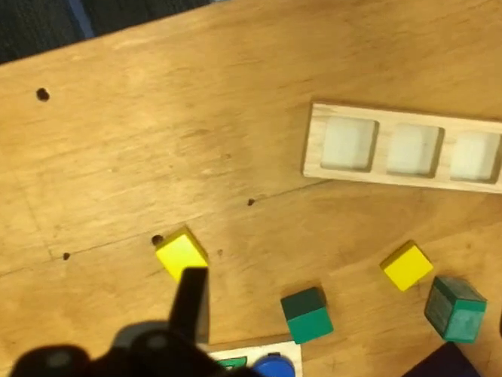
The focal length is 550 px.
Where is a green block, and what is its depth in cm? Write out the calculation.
Pixel: (304, 304)
Edges: (299, 292), (315, 338)
Span in the image = √((315 − 299)² + (338 − 292)²) = 49 px
True span ≈ 3.8 cm
Distance from the camera = focal length × true span / span in the image = 550 × 3.8 / 49 = 42.7 cm
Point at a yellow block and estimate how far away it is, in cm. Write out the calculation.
Pixel: (181, 254)
Edges: (164, 266), (198, 243)
Span in the image = √((198 − 164)² + (266 − 243)²) = 41 px
True span ≈ 3.0 cm
Distance from the camera = focal length × true span / span in the image = 550 × 3.0 / 41 = 40.2 cm
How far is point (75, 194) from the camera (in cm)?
40.3
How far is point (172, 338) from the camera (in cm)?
11.6
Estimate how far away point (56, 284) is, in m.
0.42
